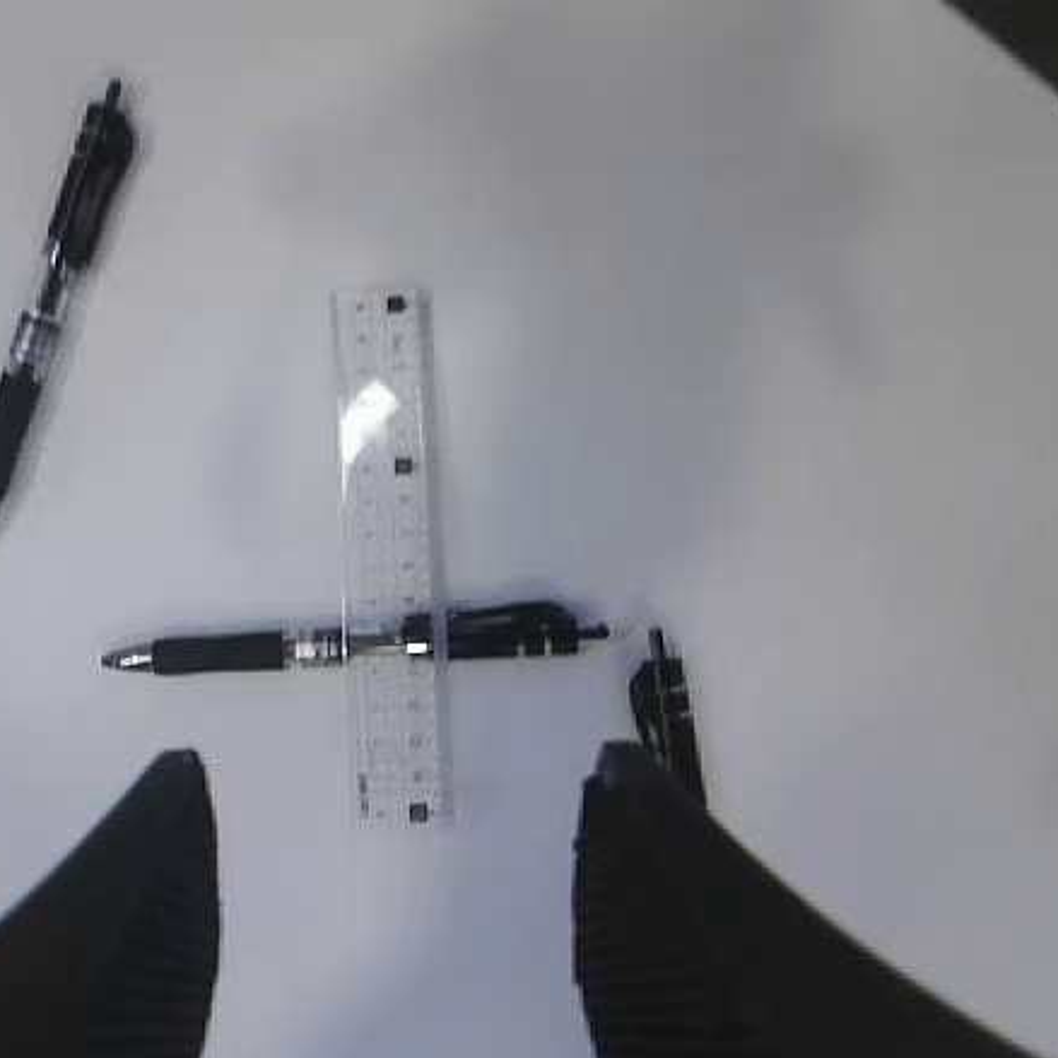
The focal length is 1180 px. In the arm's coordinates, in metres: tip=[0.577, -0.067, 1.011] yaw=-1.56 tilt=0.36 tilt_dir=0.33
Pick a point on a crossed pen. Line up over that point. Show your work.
Crossed pen: pixel (348, 644)
Going straight down, the gripper lands at: (465, 553)
Error right in the image ≈ -0.033 m
Error up in the image ≈ -0.027 m
Image right, in the arm's axes = (cos(yaw), sin(yaw)) = (cos(-1.56), sin(-1.56)) = (0.011, -1.000)
Image up, in the arm's axes = (-sin(yaw), cos(yaw)) = (1.000, 0.011)
Move = error right × image right + error up × image up = -0.033 × (0.011, -1.000) + (-0.027) × (1.000, 0.011) = (-0.027, 0.033) m
New position = tip + move = (0.577, -0.067) + (-0.027, 0.033) = (0.550, -0.034) m
Length of the move = √((-0.027)² + 0.033²) = 0.043 m
Lined up before moving (within 0.02 m)? 0.043 ≥ 0.02, so no
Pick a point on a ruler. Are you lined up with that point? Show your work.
Ruler: pixel (391, 555)
Going straight down, the gripper lands at: (465, 553)
Error right in the image ≈ -0.021 m
Error up in the image ≈ -0.001 m
Image right, in the arm's axes = (cos(yaw), sin(yaw)) = (cos(-1.56), sin(-1.56)) = (0.011, -1.000)
Image up, in the arm's axes = (-sin(yaw), cos(yaw)) = (1.000, 0.011)
Move = error right × image right + error up × image up = -0.021 × (0.011, -1.000) + (-0.001) × (1.000, 0.011) = (-0.001, 0.021) m
New position = tip + move = (0.577, -0.067) + (-0.001, 0.021) = (0.576, -0.046) m
Length of the move = √((-0.001)² + 0.021²) = 0.021 m
Lined up (within 0.02 m)? 0.021 ≥ 0.02, so no
